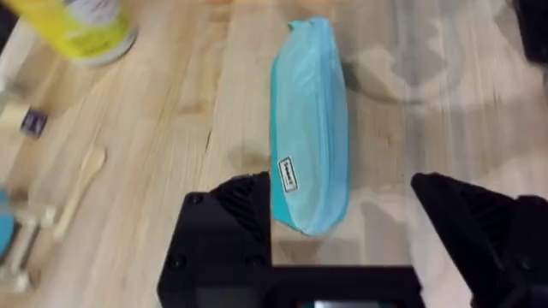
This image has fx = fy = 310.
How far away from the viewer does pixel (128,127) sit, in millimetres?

Roughly 381 mm from the viewpoint.

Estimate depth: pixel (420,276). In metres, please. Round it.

It's 0.31 m away.

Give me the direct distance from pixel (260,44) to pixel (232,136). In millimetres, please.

The distance is about 137 mm.

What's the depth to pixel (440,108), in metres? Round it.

I'd estimate 0.37 m.

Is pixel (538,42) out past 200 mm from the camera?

Yes

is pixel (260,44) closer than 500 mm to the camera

Yes

